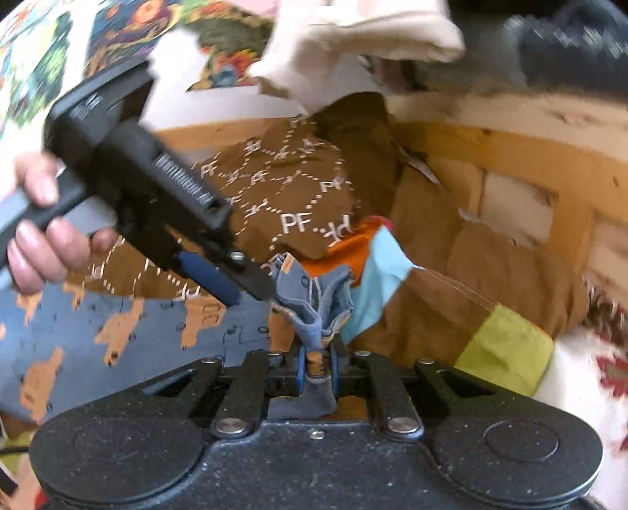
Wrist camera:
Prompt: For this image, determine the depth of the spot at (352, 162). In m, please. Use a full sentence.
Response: The depth of the spot at (352, 162) is 0.387m.

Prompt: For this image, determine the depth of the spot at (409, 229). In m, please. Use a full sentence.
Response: The depth of the spot at (409, 229) is 0.269m.

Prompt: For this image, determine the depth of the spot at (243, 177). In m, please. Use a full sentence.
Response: The depth of the spot at (243, 177) is 0.467m.

